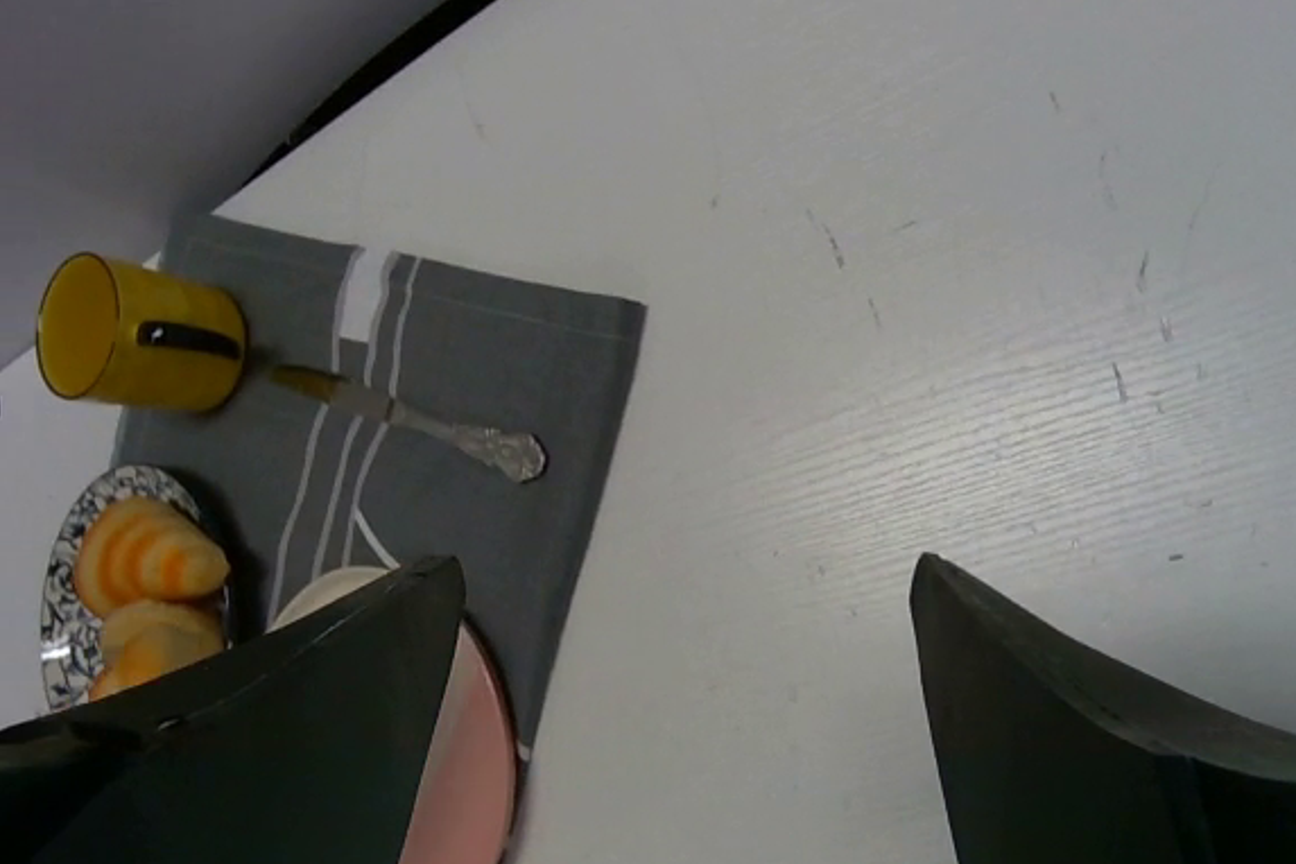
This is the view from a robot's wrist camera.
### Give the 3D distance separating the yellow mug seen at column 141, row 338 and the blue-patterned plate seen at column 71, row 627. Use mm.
252 millimeters.

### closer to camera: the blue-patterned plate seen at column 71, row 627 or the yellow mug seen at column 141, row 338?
The yellow mug.

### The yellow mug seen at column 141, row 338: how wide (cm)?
8.3 centimeters.

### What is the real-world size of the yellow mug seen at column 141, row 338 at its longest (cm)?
12.0 centimeters.

